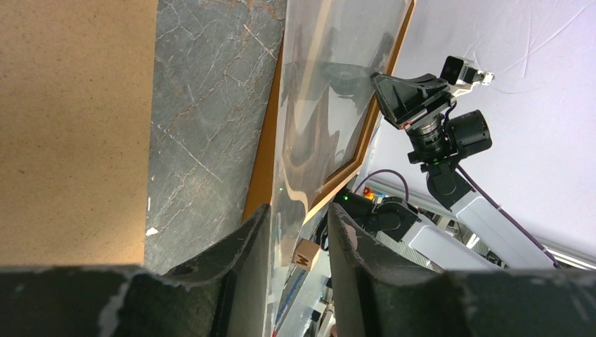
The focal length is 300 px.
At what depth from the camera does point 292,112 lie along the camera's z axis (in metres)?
0.247

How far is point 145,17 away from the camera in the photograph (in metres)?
0.101

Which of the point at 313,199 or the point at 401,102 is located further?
the point at 401,102

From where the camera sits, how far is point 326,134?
37.0 centimetres

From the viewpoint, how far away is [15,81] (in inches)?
3.03

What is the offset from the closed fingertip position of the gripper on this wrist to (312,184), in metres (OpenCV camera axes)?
(0.013, -0.001, 0.223)

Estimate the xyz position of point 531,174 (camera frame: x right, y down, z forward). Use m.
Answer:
(0.521, 0.011, 0.685)

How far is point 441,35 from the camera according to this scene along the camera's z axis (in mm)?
597

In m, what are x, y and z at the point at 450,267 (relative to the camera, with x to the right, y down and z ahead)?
(0.267, 0.176, 0.545)

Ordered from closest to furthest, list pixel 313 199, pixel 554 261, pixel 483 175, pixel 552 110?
pixel 313 199, pixel 554 261, pixel 552 110, pixel 483 175

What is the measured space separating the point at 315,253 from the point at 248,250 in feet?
1.245

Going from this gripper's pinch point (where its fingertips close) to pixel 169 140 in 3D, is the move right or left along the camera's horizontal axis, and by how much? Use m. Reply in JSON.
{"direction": "left", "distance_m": 0.060}

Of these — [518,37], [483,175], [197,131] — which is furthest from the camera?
[483,175]

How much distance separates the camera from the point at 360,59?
39.3 cm

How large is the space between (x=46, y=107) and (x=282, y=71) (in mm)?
145

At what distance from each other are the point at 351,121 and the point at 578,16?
41.6cm

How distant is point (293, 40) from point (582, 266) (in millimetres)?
947

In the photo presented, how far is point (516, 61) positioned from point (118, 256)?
701mm

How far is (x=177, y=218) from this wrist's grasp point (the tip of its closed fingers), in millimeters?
69

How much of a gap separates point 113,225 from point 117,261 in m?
0.020

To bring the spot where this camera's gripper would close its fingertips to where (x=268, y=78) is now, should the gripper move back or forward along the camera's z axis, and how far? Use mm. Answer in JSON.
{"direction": "forward", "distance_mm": 51}

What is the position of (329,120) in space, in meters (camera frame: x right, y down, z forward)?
(0.032, -0.059, 0.363)

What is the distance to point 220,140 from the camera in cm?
17.7

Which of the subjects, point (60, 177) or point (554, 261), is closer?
point (60, 177)

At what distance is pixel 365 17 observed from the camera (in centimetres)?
34.5

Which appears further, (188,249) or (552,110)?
(552,110)

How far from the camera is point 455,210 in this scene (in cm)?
52.6
